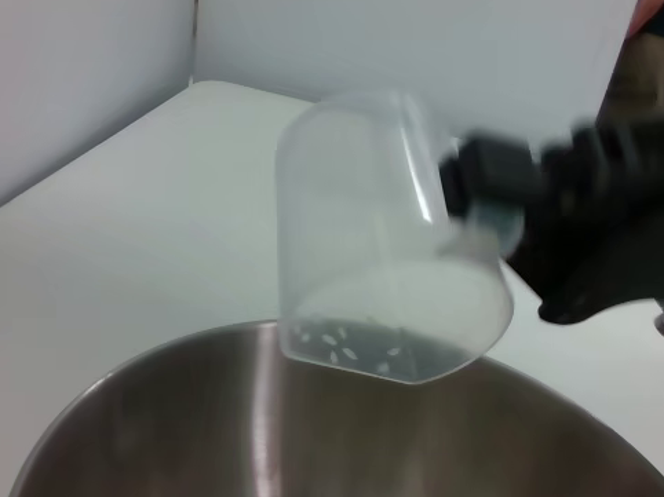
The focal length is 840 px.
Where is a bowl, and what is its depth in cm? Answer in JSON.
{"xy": [216, 443], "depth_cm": 34.1}
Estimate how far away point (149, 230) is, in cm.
56.8
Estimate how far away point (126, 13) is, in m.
0.684
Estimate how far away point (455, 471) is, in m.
0.348
